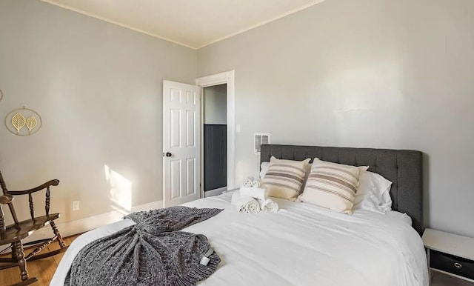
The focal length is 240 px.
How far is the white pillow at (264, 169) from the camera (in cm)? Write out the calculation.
Endpoints: (266, 161), (260, 178)
True size ≈ 20.3 cm
Size in pixels = √((266 - 260)² + (178 - 161)²) = 18 px
Depth = focal length · true size / size in pixels = 240 · 20.3 / 18 = 270.7 cm
